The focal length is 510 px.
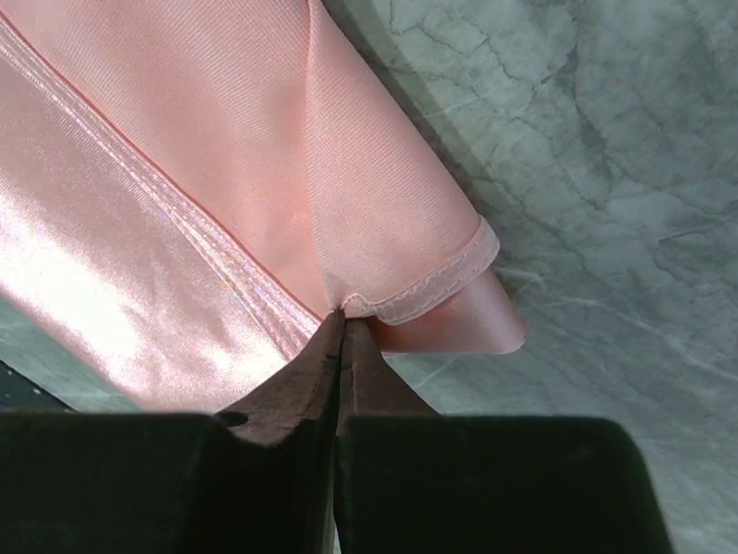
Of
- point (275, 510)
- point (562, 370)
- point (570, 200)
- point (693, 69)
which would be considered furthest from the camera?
point (562, 370)

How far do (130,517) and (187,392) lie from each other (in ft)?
0.60

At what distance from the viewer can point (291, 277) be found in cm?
14.4

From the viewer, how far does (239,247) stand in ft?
0.47

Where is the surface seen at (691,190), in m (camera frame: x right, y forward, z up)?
(0.062, 0.098, 0.017)

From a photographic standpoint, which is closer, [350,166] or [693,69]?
[693,69]

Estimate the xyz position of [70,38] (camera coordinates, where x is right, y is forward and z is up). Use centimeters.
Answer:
(-6.8, 11.3, 5.4)

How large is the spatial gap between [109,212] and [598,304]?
0.14 meters

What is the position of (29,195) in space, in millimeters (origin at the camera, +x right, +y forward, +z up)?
(-105, 155, 25)

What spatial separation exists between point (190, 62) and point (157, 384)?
137 mm

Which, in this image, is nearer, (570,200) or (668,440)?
(570,200)

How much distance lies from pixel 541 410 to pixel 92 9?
0.16 metres

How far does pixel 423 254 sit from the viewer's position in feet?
0.37

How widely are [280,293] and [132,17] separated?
0.08 metres

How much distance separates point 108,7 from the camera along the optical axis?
10.5 cm

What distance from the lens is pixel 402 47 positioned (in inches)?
3.80

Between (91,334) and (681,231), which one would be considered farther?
(91,334)

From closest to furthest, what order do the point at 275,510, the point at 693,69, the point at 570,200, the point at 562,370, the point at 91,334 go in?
the point at 275,510, the point at 693,69, the point at 570,200, the point at 562,370, the point at 91,334

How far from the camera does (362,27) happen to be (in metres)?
0.10

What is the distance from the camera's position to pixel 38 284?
0.594 ft

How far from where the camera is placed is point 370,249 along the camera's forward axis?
119mm

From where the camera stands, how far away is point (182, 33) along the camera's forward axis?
0.340 ft

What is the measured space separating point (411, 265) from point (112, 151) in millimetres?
85
